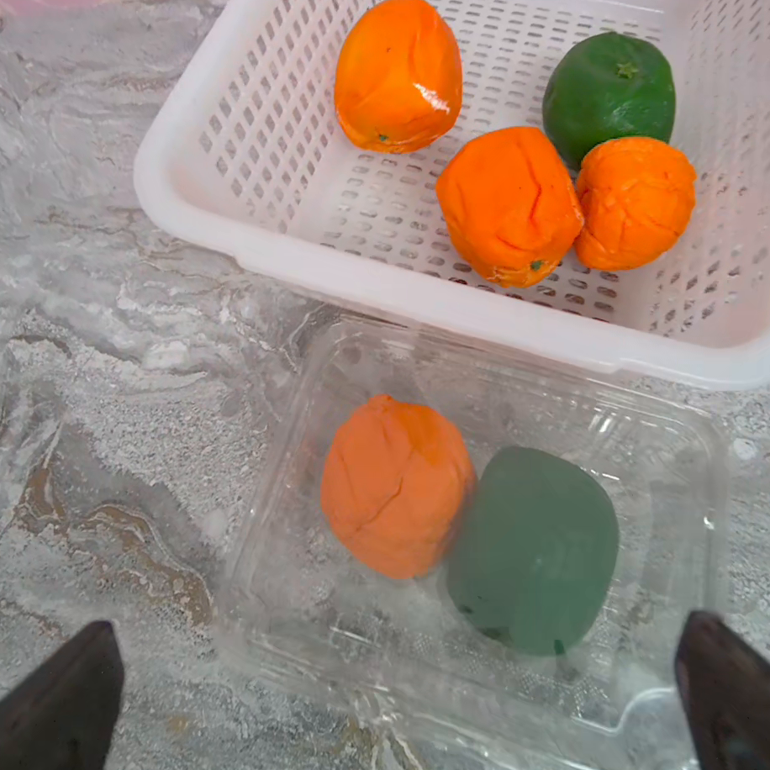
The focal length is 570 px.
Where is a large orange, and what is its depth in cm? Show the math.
Position in the image: (399, 72)
Opposite edges: (336, 73), (461, 73)
Apparent size = 461 - 336 = 125 px
Physical size: about 7.0 cm
Depth = focal length * physical size / apparent size = 570 * 7.0 / 125 = 31.9 cm
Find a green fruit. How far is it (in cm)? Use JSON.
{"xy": [612, 93], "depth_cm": 29.9}
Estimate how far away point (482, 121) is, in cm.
37.1
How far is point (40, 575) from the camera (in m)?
0.265
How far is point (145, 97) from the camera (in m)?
0.401
